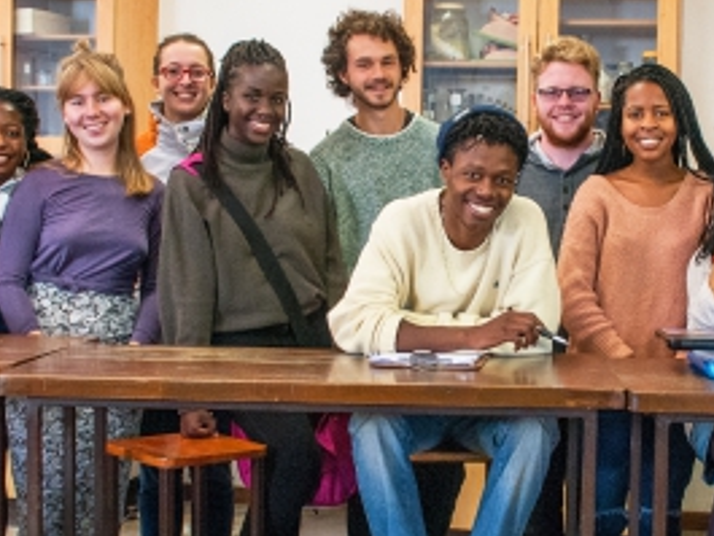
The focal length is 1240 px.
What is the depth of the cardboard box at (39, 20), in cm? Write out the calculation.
Edge pixels: (14, 20), (70, 24)
Real span: about 19.8 cm
Apparent span = sqrt((70 - 14)^2 + (24 - 20)^2) = 56 px
Distance = focal length * real span / apparent span = 1240 * 19.8 / 56 = 438.4 cm
